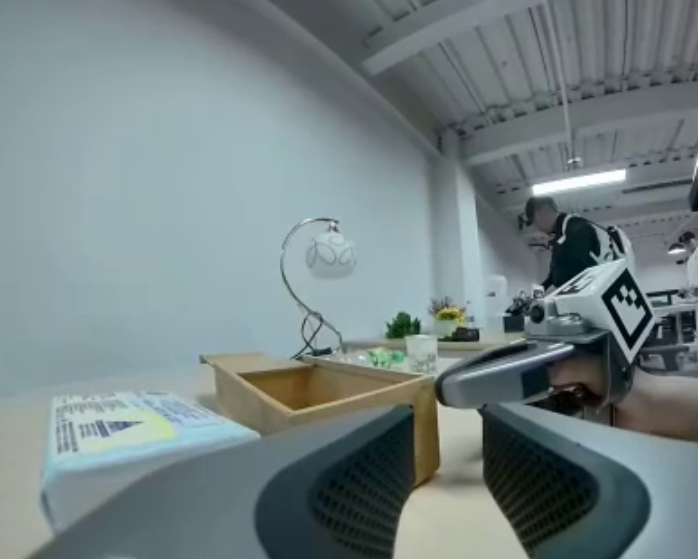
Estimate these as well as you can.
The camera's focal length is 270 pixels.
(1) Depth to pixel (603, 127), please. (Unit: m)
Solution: 1.7
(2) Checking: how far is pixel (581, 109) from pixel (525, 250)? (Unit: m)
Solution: 2.9
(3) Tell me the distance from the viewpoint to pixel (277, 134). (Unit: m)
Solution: 1.5
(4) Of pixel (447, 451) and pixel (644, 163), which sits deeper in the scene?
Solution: pixel (644, 163)
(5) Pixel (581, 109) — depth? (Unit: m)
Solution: 1.8
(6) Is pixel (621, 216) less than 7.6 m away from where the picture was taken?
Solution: Yes.
